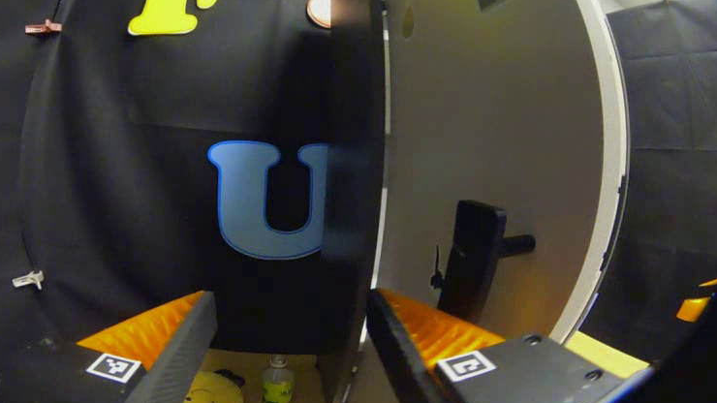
Find the depth of the point at <256, 100>. Measure in millimetres. Roughly is fine. Return JSON. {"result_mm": 606}
What's the distance between the point at <100, 66> and the point at <256, 100>? Measure in millimetres. Roughly is fine. Return JSON. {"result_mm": 404}
The point at <100, 66> and the point at <302, 378>: how much farther off is the second one? Measure in millimetres. Roughly is fine. Return JSON. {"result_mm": 210}
Depth reading at the point at <77, 50>? Measure in millimetres. Roughly is fine. Return JSON. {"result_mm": 416}
Between the point at <128, 165> and the point at <302, 378>, what's the distance? Measure in millimetres. Roughly is fine. Return JSON. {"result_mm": 724}
